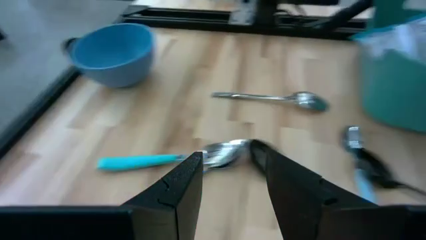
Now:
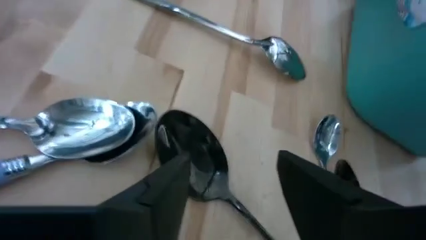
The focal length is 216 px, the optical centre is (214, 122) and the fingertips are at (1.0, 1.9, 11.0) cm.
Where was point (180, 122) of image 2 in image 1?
[257, 148]
